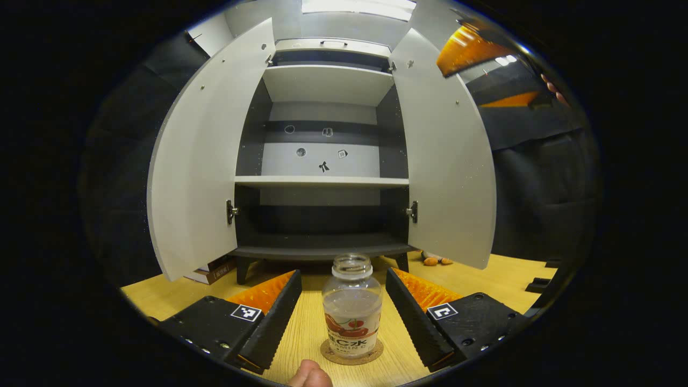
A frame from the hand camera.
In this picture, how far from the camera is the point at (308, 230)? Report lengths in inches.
25.2 in

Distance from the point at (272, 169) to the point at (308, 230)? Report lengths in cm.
30.2 cm

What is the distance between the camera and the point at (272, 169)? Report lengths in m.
0.618 m

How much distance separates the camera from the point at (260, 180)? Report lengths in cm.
35.9 cm

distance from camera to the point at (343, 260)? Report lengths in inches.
6.3 in

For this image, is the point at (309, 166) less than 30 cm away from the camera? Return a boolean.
False

